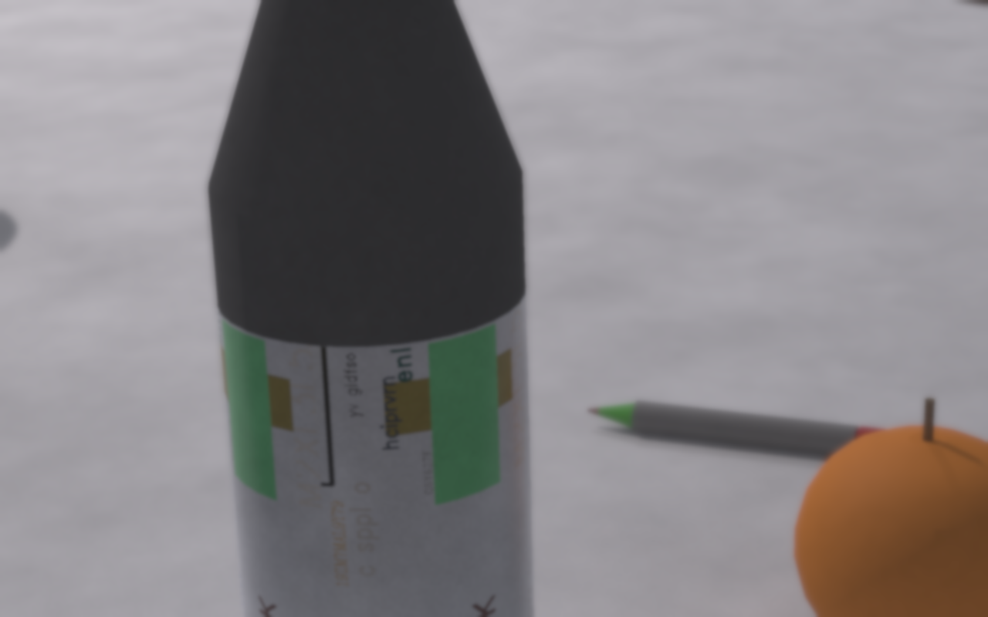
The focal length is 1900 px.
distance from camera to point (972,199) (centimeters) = 80.1
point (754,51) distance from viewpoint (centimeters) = 107.8
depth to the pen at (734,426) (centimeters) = 57.0
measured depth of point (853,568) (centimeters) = 42.8
